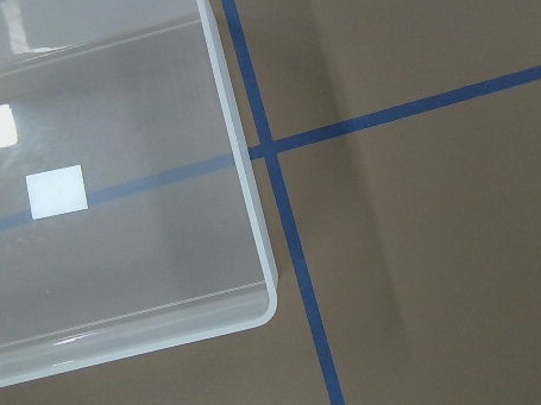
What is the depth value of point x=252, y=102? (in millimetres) 426 millimetres
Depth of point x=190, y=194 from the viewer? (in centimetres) 42.8 centimetres
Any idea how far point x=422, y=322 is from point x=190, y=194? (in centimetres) 19.9 centimetres
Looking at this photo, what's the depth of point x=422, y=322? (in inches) 15.9 inches
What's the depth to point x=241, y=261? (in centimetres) 42.2 centimetres
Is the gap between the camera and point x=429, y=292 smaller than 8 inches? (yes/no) No
